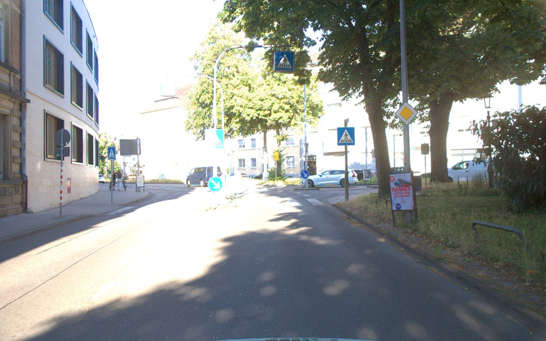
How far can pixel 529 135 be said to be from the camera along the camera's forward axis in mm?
10362

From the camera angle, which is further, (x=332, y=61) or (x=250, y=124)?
(x=250, y=124)

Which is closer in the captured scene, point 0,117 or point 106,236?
point 106,236

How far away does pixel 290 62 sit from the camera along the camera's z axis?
1859 cm

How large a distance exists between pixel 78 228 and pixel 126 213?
4.35 metres

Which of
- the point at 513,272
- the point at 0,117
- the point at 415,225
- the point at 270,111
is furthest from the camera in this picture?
the point at 270,111

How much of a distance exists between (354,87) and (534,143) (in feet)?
28.5

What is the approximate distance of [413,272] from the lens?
7.01 m

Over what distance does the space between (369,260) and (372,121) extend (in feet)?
31.8

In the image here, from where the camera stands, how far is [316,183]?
3770 cm

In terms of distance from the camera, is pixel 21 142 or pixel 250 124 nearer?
pixel 21 142

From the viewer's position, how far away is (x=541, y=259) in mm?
6294

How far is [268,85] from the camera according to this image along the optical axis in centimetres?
4482

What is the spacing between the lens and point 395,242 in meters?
9.56

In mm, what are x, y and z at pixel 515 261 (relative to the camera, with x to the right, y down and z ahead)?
(3348, 1263, 6454)

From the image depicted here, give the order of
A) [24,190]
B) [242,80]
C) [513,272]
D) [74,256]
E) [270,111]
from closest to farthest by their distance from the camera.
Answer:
[513,272], [74,256], [24,190], [270,111], [242,80]

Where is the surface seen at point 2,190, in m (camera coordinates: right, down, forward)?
(-9.23, 0.73, 15.39)

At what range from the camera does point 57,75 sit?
22224mm

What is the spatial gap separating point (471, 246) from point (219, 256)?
14.1 ft

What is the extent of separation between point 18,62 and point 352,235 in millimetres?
13879

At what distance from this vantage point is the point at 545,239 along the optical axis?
7170 millimetres

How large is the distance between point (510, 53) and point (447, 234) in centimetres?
997

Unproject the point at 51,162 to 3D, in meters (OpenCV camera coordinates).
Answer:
(-9.93, -0.24, 20.22)
